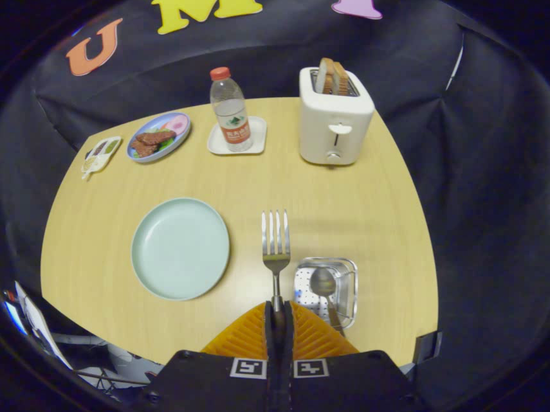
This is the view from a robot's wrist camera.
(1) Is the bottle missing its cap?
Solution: No, the bottle has a red cap on it.
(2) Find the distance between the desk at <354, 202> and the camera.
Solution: Roughly 37.2 cm
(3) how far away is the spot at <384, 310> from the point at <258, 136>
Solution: Roughly 49.3 cm
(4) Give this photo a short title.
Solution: Gripper holding a fork over a table
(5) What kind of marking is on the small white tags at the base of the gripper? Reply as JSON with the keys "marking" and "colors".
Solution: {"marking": "square black-and-white code pattern", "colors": ["black", "white"]}
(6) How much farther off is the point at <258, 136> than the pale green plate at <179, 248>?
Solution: Roughly 13.0 cm
